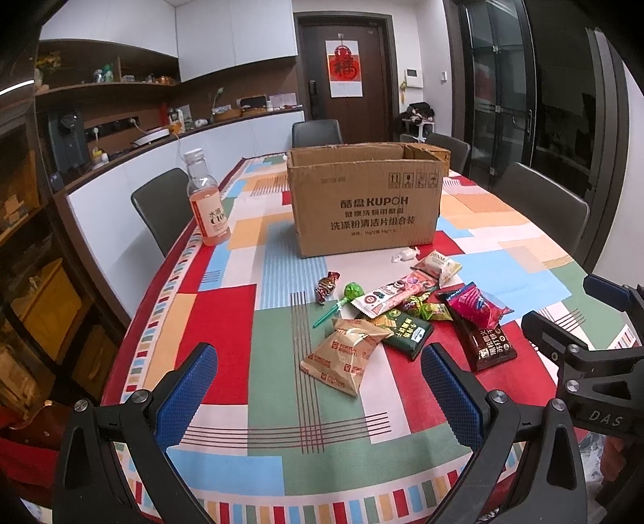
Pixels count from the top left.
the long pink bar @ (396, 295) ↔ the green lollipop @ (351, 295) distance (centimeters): 5.6
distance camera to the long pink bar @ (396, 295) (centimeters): 29.3
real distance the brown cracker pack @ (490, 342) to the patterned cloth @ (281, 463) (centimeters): 24.4
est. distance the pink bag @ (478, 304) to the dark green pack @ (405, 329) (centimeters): 8.8
